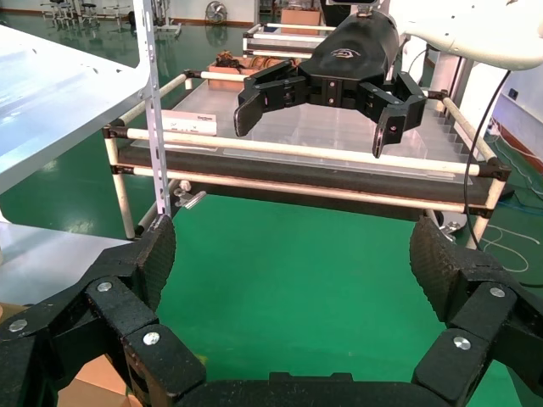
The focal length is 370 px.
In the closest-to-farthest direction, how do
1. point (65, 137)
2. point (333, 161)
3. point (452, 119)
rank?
1. point (65, 137)
2. point (333, 161)
3. point (452, 119)

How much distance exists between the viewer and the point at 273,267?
0.65 metres

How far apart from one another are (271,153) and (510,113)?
302.1cm

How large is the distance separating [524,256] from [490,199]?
1.33 meters

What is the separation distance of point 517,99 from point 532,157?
60.1 centimetres

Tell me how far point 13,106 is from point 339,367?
57.3 centimetres

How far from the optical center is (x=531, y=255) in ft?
6.39

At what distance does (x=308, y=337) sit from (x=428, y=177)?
629 millimetres

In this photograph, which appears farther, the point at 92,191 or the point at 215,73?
the point at 92,191

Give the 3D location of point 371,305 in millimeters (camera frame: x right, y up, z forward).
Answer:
(161, -166, 594)

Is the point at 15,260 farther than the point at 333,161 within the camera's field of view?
No

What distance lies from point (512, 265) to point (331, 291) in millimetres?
1711

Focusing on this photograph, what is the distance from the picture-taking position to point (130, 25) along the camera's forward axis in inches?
198.05

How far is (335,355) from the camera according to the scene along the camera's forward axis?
517mm

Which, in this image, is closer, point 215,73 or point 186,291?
point 186,291

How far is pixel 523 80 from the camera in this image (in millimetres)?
2983

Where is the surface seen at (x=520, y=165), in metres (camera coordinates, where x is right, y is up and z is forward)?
(1.904, 0.288, 2.787)

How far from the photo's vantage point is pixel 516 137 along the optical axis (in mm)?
3016

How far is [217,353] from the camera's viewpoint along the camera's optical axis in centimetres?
51.2

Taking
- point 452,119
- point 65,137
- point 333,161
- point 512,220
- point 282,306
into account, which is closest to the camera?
point 65,137

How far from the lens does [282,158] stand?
1.03 metres

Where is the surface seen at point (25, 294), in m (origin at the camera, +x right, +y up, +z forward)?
(-0.498, -0.185, 0.744)

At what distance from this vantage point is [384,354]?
0.52 m
